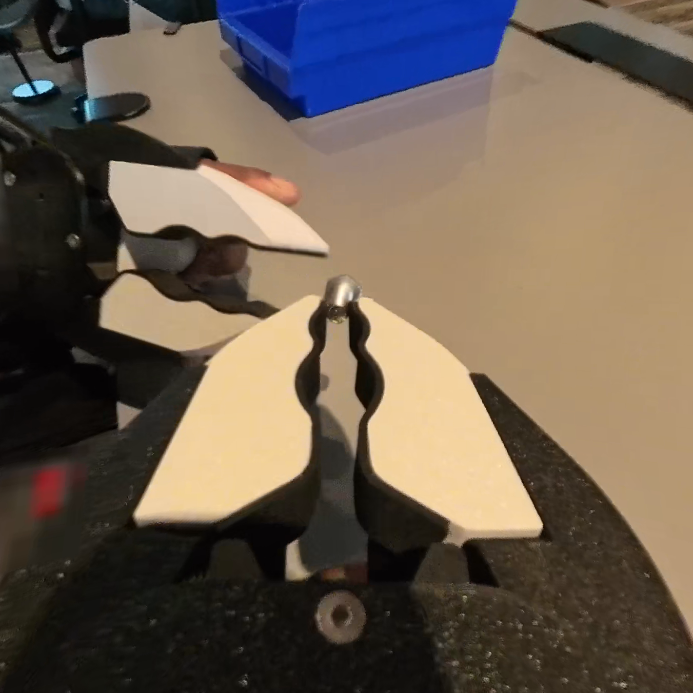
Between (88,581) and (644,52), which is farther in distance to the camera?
(644,52)

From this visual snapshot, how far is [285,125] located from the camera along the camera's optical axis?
0.42 m

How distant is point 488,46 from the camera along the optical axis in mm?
476

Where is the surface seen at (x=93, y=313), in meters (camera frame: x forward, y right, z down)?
(0.177, -0.110, -0.014)

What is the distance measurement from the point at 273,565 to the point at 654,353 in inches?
9.62

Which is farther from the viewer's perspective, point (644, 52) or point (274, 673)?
point (644, 52)

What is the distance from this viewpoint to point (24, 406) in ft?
0.69

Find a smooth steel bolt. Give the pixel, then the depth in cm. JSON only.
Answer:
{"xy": [341, 297], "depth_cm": 12.8}

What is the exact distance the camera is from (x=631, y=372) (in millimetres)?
245

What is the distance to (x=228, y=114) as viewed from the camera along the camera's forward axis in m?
0.44

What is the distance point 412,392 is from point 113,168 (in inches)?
6.02

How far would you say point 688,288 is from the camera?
0.928ft

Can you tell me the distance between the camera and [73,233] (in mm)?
168

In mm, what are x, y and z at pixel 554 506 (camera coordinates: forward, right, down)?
(67, 33, 25)

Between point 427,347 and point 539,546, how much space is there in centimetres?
4.9

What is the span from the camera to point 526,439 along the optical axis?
78 millimetres

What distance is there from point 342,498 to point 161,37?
27.43 inches
